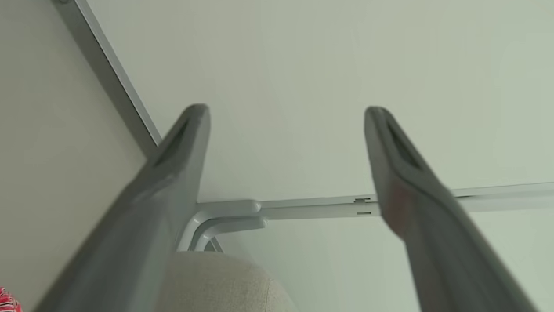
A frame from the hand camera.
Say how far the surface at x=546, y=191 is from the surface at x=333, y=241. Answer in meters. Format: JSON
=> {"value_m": 0.507}
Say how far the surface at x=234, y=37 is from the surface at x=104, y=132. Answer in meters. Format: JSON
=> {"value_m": 0.352}
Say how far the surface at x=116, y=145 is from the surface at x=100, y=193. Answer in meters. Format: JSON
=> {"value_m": 0.108}
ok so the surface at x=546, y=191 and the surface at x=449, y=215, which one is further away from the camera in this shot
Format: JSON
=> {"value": "surface at x=546, y=191"}
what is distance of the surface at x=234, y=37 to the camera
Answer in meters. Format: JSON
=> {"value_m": 0.638}
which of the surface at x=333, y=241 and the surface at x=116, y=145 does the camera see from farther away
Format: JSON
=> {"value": "surface at x=333, y=241"}
